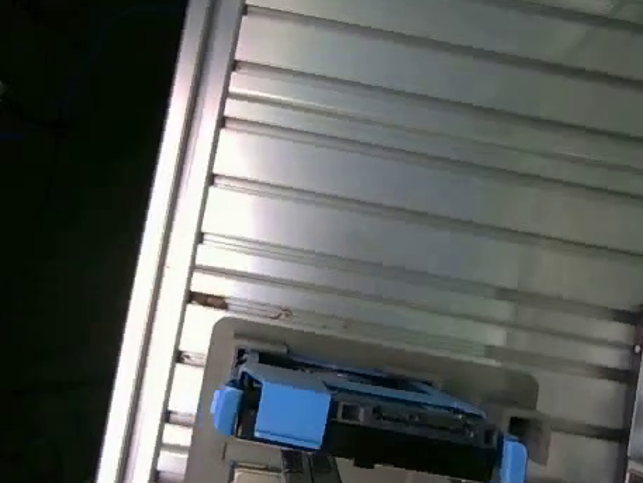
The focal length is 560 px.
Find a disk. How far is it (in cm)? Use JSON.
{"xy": [383, 413], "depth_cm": 21.4}
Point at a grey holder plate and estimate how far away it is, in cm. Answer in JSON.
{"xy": [383, 344], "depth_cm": 37.1}
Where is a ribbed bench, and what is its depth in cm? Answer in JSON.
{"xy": [453, 128], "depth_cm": 37.9}
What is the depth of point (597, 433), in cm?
37.2
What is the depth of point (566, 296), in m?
0.375
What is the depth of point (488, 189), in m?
0.377
